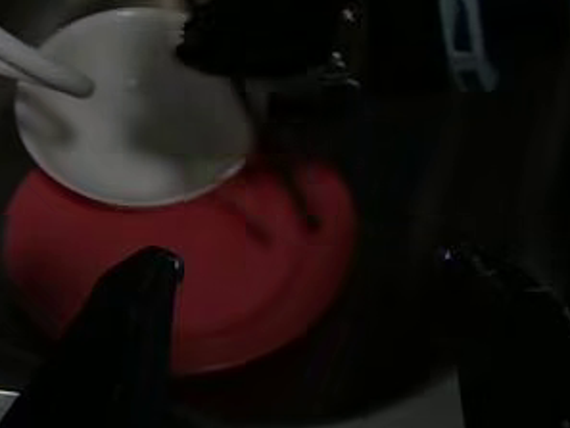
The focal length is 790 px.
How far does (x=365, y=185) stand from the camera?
46.0 centimetres

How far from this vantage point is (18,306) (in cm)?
40.7

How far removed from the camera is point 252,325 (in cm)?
40.8

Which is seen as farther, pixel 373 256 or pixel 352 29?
pixel 373 256

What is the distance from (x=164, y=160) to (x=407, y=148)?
0.476ft

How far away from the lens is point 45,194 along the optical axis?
44.7 centimetres

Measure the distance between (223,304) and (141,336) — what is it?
33.2cm

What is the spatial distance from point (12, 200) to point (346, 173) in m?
0.20

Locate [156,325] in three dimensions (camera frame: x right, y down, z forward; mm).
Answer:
(-15, 13, 91)

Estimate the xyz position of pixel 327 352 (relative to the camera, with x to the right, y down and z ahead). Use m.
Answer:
(0.020, 0.069, 0.393)

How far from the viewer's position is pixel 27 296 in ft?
1.34

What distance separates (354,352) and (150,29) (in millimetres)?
249

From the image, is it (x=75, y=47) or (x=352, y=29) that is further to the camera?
(x=75, y=47)

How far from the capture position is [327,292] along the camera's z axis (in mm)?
421

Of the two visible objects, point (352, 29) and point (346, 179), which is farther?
point (346, 179)

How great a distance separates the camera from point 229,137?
1.563 feet

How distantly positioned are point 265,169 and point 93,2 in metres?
0.19

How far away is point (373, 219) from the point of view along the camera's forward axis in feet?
1.46

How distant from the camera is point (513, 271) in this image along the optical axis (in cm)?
9.6

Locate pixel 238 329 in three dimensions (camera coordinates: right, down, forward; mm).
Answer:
(-25, 60, 406)

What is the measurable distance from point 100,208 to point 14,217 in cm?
4.9
